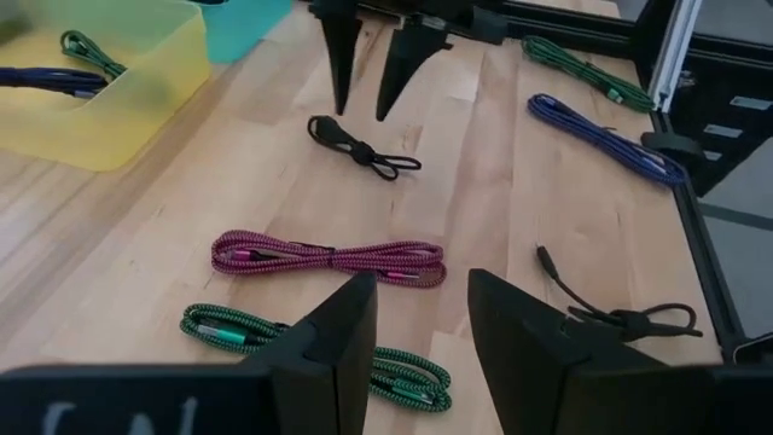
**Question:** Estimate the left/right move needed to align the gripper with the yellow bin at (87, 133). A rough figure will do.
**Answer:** 240 mm left

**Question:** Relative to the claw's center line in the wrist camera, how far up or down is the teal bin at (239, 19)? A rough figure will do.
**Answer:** 118 mm up

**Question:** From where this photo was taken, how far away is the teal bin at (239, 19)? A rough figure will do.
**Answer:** 425 mm

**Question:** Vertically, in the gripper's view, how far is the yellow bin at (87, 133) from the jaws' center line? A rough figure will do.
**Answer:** 18 mm up

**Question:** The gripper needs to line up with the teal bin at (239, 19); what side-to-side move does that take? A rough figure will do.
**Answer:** 176 mm left

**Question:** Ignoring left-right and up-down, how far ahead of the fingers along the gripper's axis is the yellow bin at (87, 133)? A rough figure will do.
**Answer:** 201 mm

